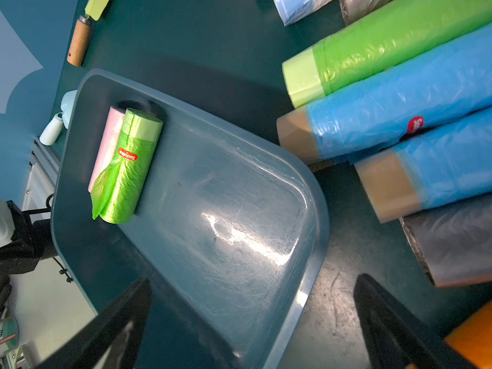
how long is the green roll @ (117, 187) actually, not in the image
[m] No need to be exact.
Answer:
About 0.15m
